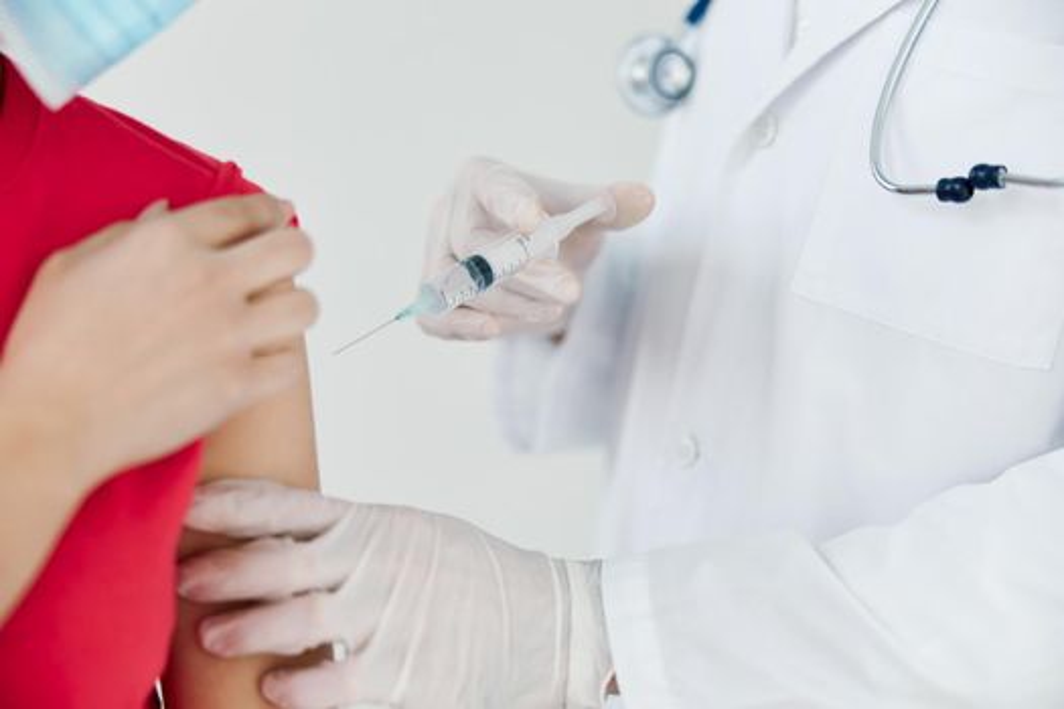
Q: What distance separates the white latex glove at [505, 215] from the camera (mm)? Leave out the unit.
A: 837
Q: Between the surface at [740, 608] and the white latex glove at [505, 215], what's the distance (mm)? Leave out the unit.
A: 193
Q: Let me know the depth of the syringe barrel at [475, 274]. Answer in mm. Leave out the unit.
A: 782
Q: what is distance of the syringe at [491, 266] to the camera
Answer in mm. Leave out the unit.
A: 788
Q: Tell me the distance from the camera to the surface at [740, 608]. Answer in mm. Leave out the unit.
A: 806
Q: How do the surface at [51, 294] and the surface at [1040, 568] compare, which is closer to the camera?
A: surface at [51, 294]
